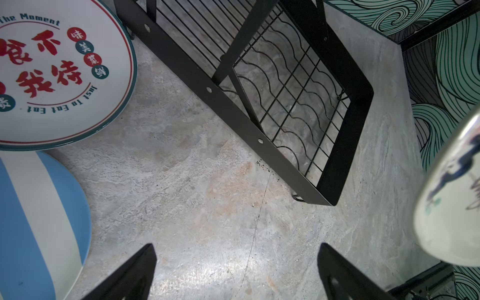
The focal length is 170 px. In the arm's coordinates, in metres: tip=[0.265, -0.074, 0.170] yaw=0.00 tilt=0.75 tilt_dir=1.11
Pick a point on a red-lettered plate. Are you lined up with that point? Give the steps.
Red-lettered plate: pixel (52, 72)
Spot straight below the gripper: (191, 213)
Offset right in the image ≈ -0.168 m
Offset up in the image ≈ 0.158 m
Image right, in the arm's axes = (cos(yaw), sin(yaw)) = (cos(0.00), sin(0.00)) = (1.000, 0.000)
Image up, in the arm's axes = (-sin(yaw), cos(yaw)) = (0.000, 1.000)
Move = offset right * image right + offset up * image up = -0.168 * (1.000, 0.000) + 0.158 * (0.000, 1.000) = (-0.168, 0.158) m
New position = tip + move = (0.265, -0.074) + (-0.168, 0.158) = (0.097, 0.084) m
Distance to move = sqrt((-0.168)^2 + 0.158^2) = 0.231 m
Lined up (within 0.02 m)? 0.231 >= 0.02, so no
